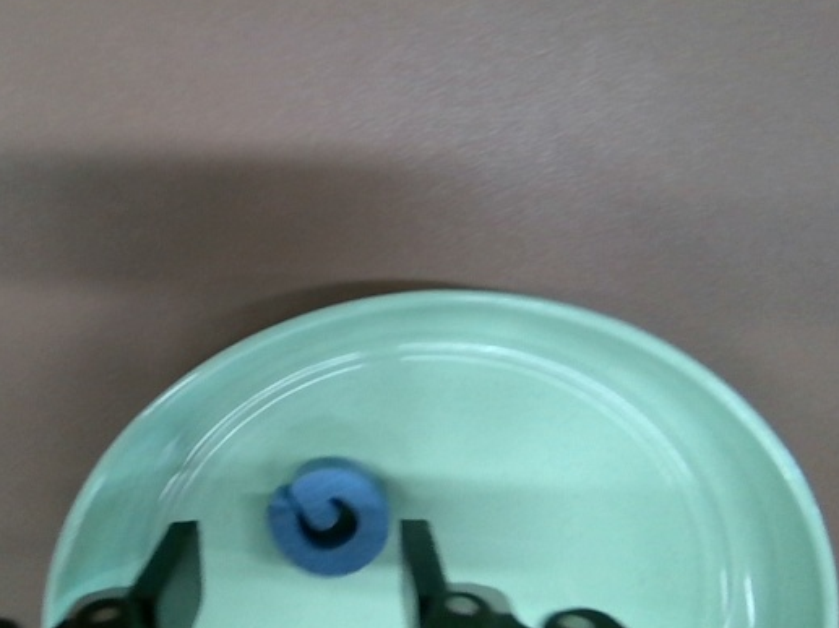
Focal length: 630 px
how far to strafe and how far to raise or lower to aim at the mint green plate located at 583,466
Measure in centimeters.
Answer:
right: 7.4, up: 2.2
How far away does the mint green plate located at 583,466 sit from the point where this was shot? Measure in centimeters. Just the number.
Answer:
16.3
